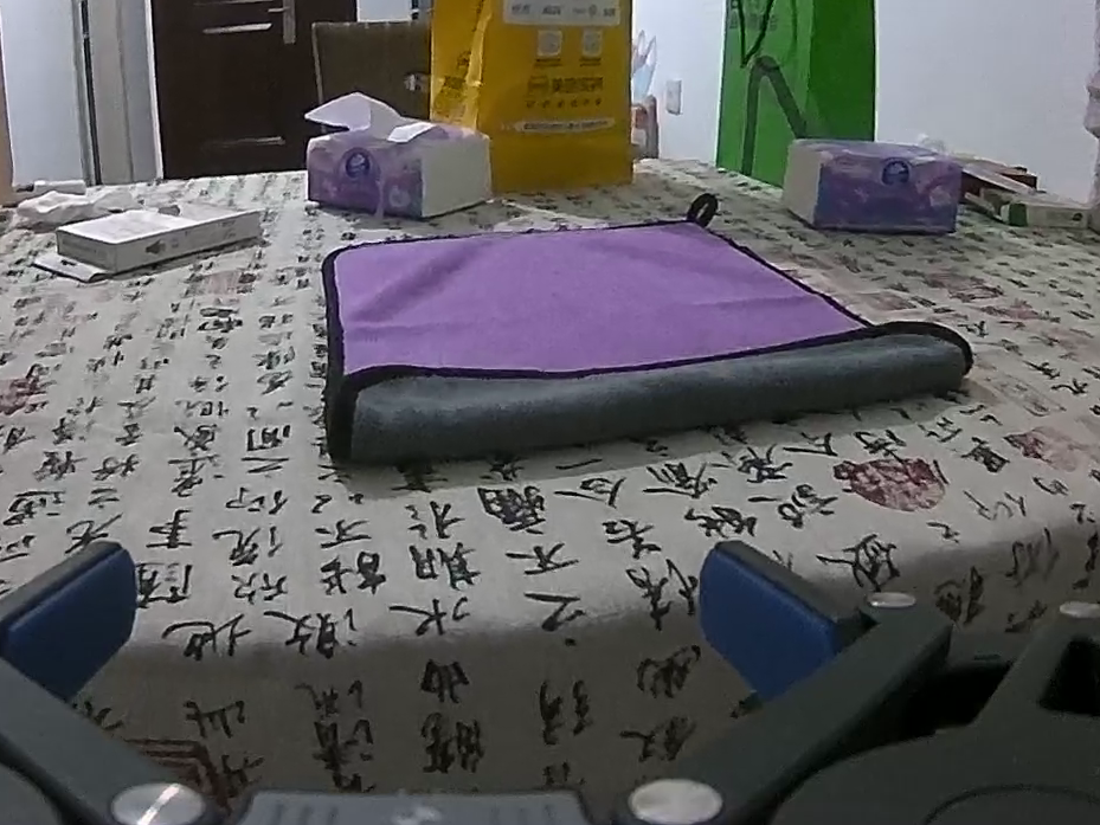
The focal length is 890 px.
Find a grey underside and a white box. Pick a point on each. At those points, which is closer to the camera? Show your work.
Grey underside: at (643, 400), depth ≈ 34.0 cm
White box: at (154, 237), depth ≈ 60.5 cm
Depths: 34.0 < 60.5
Closer to the camera: grey underside
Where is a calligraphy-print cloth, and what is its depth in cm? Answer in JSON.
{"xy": [71, 444], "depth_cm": 34.6}
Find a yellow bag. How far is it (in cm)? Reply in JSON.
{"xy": [533, 30], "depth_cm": 75.4}
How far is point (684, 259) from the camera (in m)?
0.563
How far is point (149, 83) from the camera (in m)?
4.672
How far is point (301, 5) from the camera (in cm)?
460.5
